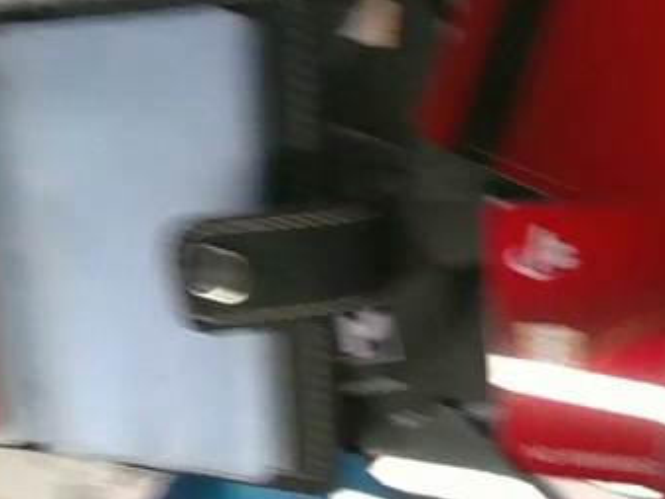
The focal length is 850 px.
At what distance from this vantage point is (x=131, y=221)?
7.34 inches

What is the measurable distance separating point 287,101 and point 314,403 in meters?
0.06

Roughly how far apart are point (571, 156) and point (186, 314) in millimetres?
75

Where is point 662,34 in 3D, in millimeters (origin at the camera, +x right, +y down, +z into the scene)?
(55, -36, 138)

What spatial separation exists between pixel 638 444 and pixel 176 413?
0.322 feet

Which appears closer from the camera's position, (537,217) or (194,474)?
(537,217)

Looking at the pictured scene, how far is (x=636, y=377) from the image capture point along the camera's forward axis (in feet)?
0.48

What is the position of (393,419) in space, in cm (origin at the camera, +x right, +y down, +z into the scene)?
(1.3, 3.5, 17.4)

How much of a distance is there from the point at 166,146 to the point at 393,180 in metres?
0.05

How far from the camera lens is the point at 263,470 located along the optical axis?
7.18 inches

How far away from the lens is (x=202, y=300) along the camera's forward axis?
156 mm

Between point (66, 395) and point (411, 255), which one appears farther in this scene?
point (66, 395)

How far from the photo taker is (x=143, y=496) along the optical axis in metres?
0.21

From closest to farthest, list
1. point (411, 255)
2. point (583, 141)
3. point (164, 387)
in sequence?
point (583, 141) → point (411, 255) → point (164, 387)

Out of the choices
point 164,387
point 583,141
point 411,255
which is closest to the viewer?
point 583,141

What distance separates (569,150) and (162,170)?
8.3 centimetres

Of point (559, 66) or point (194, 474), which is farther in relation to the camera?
point (194, 474)

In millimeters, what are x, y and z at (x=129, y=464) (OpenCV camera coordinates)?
(-46, 49, 199)

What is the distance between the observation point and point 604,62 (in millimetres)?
143

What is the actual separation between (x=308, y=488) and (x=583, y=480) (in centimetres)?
5.8

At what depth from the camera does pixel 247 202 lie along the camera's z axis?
0.17 meters

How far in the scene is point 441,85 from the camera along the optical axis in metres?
0.16

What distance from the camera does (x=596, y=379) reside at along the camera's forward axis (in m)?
0.15
